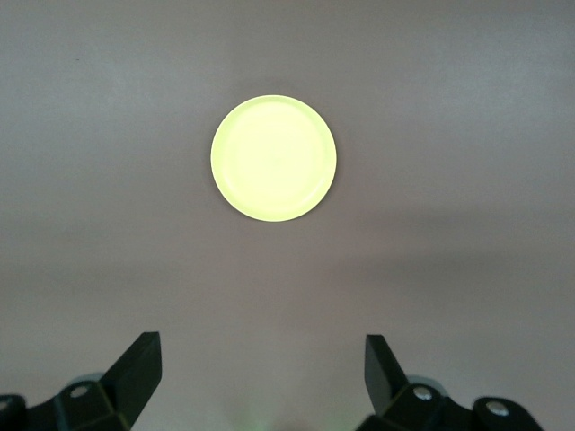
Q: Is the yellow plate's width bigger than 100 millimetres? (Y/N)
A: Y
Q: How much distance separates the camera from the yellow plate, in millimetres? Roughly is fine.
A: It's roughly 526 millimetres from the lens.
